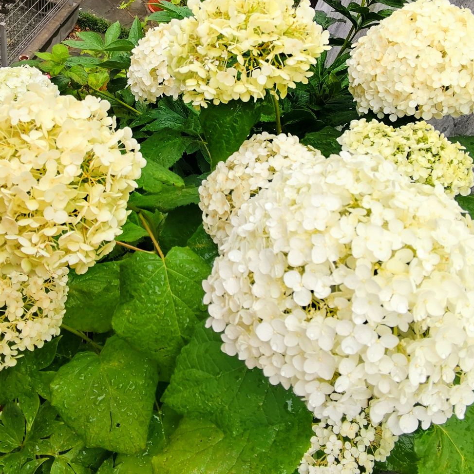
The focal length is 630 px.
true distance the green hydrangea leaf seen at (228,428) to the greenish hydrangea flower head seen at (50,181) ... 25 centimeters.
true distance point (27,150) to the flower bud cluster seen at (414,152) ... 38 centimeters.
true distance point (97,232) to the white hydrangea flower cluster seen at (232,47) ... 21 centimeters.
